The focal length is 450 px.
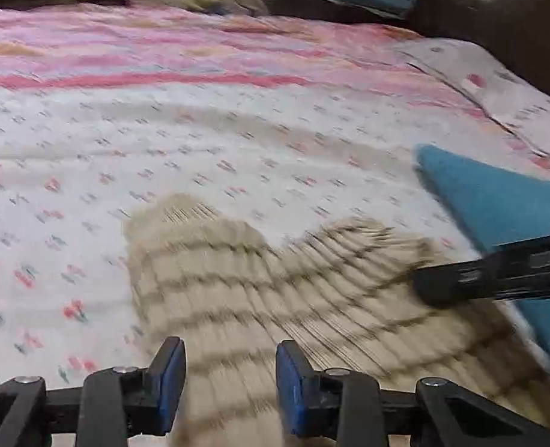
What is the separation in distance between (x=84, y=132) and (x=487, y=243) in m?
0.399

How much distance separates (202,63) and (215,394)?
0.599 meters

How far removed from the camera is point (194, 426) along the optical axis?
16.0 cm

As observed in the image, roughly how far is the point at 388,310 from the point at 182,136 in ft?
1.010

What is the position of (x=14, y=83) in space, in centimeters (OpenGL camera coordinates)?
(-33.4, 18.8, -49.2)

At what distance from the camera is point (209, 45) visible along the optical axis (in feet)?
2.503

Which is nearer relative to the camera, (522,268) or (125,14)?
(522,268)

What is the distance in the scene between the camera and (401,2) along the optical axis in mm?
1519

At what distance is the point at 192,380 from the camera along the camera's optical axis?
0.575 feet

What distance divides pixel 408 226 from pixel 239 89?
321 mm

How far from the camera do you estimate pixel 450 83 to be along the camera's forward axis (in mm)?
953

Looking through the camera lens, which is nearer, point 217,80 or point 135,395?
point 135,395

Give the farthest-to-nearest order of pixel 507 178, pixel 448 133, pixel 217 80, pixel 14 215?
1. pixel 448 133
2. pixel 217 80
3. pixel 507 178
4. pixel 14 215

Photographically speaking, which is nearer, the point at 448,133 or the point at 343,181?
the point at 343,181

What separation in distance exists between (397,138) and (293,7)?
1.403 m

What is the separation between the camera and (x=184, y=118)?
0.484m

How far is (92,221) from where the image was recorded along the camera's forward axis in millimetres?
306

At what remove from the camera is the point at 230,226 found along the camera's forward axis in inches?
10.24

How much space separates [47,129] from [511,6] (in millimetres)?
1334

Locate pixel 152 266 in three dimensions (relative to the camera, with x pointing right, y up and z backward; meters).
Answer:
(-0.065, -0.023, -0.230)

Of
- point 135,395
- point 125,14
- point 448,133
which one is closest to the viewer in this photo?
point 135,395

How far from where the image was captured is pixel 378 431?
7.5 centimetres

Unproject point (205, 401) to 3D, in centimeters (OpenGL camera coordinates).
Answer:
(-2.7, -7.0, -16.6)
